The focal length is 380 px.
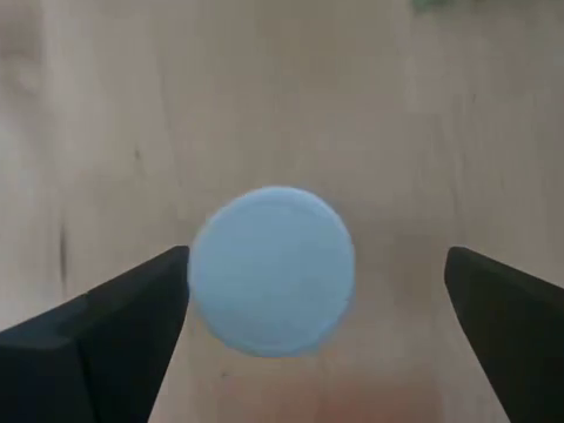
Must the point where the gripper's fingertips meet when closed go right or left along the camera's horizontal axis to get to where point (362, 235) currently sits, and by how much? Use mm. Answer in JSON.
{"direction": "right", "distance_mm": 20}

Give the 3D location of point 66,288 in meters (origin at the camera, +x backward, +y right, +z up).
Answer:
(-0.153, -0.087, -0.031)

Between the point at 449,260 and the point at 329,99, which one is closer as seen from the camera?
the point at 449,260

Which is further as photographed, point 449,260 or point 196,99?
point 196,99

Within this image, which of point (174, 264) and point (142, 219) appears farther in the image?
point (142, 219)

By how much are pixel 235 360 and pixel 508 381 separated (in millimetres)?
96

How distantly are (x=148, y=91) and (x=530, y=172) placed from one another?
0.483ft

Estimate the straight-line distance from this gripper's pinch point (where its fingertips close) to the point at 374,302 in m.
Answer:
0.044

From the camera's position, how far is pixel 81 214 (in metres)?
0.152

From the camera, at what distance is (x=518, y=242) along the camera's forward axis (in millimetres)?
138

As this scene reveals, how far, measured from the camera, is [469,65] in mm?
139

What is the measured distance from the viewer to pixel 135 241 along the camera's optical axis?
5.92 inches

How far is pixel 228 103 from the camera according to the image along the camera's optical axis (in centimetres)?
14.7

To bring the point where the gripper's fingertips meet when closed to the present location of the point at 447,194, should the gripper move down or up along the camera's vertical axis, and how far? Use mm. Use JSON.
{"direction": "up", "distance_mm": 25}

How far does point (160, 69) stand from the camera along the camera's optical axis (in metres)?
0.149

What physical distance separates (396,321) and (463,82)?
92 millimetres

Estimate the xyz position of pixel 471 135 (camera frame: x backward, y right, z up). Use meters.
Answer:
(-0.139, 0.070, 0.028)

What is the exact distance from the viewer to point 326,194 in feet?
0.472

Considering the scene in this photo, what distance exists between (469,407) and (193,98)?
0.157m

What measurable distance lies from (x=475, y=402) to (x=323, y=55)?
141 millimetres

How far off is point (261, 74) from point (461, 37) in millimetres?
75

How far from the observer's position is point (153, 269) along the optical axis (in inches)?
3.60

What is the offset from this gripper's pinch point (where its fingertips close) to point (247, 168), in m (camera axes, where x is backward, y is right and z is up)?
(-0.037, -0.024, 0.035)

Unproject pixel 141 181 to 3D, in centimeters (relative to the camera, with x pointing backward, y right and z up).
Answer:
(-15.0, -5.5, 1.2)

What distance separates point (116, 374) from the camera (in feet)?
0.234
